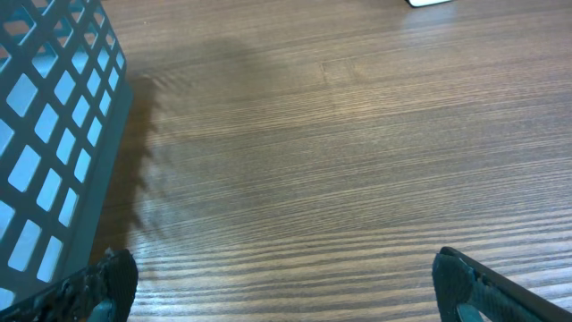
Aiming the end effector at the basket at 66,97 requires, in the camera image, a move up.
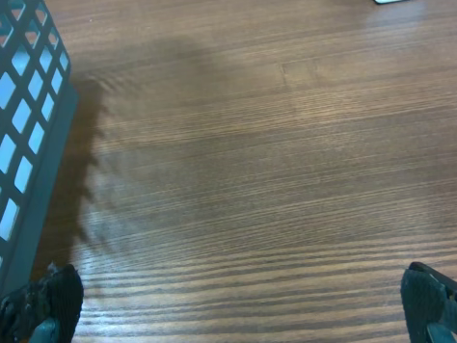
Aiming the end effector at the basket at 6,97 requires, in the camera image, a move up.
